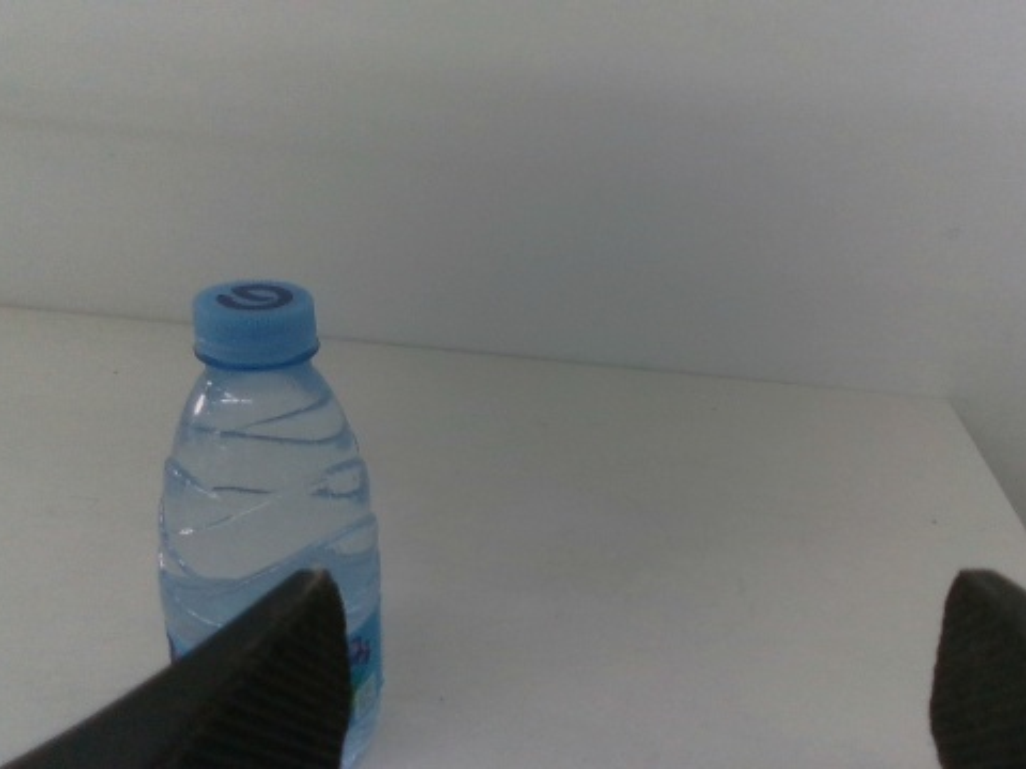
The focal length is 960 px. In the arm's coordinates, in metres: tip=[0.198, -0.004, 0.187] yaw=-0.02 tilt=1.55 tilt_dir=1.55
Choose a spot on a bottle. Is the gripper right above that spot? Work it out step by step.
Bottle: at (266, 515)
Spot straight below the gripper: below the image
Offset right in the image ≈ -0.093 m
Offset up in the image ≈ 0.142 m
Image right, in the arm's axes = (cos(yaw), sin(yaw)) = (cos(-0.02), sin(-0.02)) = (1.000, -0.020)
Image up, in the arm's axes = (-sin(yaw), cos(yaw)) = (0.020, 1.000)
Move = offset right × image right + offset up × image up = -0.093 × (1.000, -0.020) + 0.142 × (0.020, 1.000) = (-0.090, 0.144) m
New position = tip + move = (0.198, -0.004) + (-0.090, 0.144) = (0.108, 0.140) m
Length of the move = √((-0.090)² + 0.144²) = 0.170 m
Lined up (within 0.02 m)? 0.170 ≥ 0.02, so no
